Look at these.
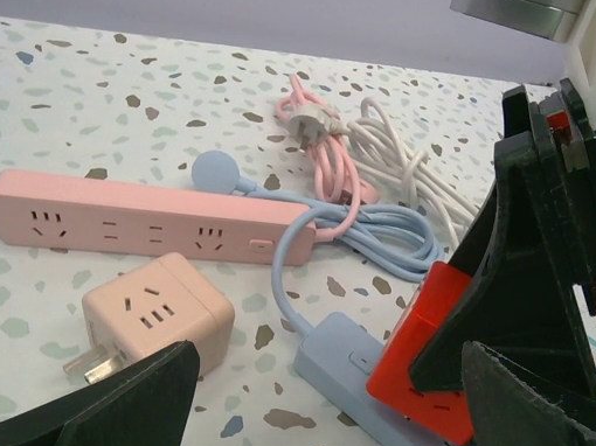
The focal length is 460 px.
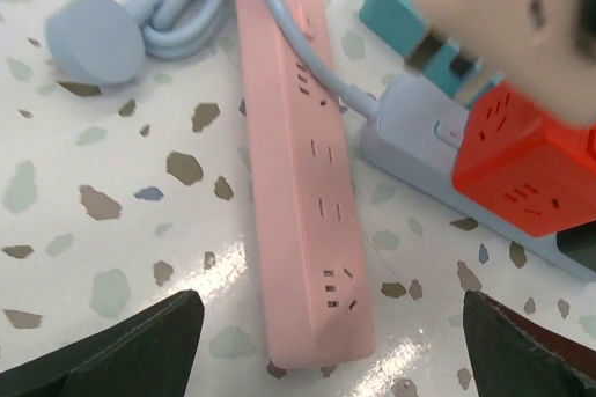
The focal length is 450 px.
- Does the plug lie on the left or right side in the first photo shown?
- left
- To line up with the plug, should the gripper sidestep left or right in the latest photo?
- right
